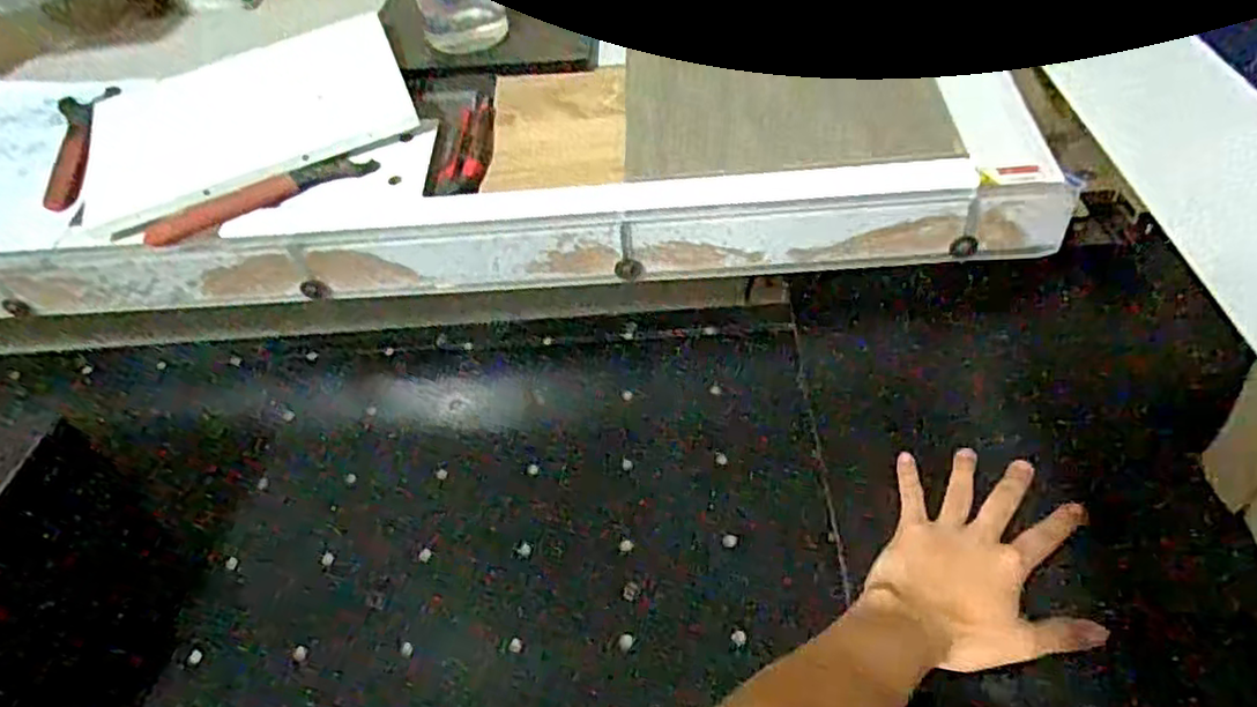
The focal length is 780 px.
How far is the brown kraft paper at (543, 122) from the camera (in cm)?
76.1
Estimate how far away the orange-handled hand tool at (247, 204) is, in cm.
71.5
